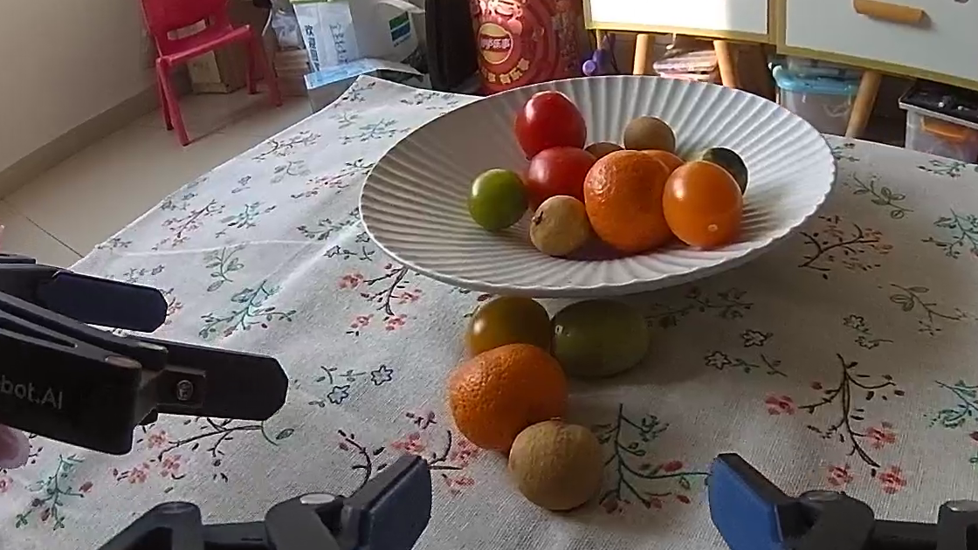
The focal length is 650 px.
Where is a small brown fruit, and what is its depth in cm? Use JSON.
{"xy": [557, 465], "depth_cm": 17.6}
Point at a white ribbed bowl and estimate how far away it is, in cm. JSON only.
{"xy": [417, 212], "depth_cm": 28.0}
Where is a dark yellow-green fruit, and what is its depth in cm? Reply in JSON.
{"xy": [509, 326], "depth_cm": 22.5}
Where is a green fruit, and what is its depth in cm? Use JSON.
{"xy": [601, 339], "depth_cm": 21.9}
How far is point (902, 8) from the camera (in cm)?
87.1
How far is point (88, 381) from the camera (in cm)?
10.6
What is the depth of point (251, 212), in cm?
36.9
